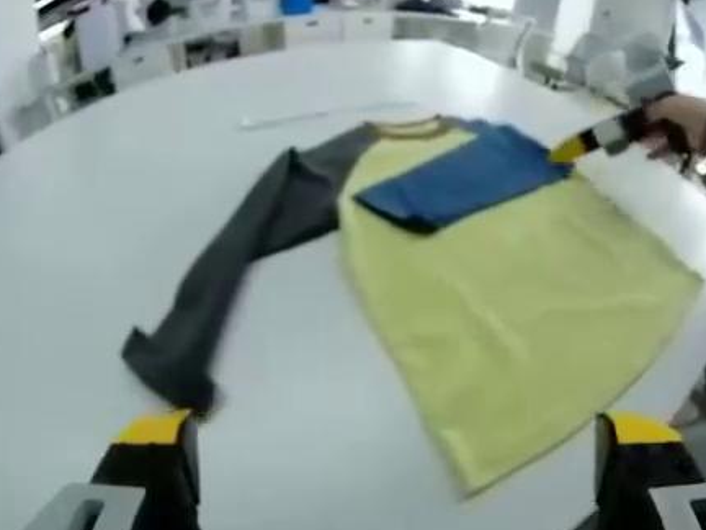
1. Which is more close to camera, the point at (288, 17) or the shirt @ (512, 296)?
The shirt @ (512, 296) is closer to the camera.
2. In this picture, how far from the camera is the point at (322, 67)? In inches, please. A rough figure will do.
The camera is 28 in from the point at (322, 67).
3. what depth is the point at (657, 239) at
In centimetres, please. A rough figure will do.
Roughly 30 cm.
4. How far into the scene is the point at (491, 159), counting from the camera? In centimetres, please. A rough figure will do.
40 cm, roughly.
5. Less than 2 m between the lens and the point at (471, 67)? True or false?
true
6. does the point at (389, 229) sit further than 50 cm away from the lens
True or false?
false
